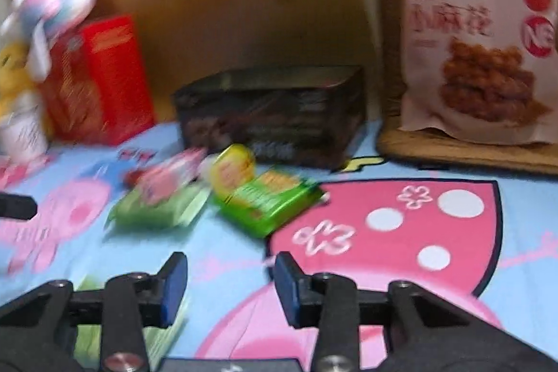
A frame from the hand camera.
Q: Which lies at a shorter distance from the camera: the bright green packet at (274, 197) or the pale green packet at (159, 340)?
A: pale green packet
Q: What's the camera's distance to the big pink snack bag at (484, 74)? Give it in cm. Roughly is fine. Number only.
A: 28
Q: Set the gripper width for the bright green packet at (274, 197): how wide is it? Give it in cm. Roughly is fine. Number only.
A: 7
